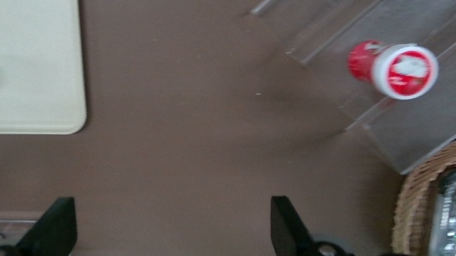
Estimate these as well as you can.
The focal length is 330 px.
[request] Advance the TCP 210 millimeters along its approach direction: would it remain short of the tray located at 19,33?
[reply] Yes.
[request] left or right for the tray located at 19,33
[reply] Left.
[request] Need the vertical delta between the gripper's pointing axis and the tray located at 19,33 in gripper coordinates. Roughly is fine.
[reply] 86 millimeters up.
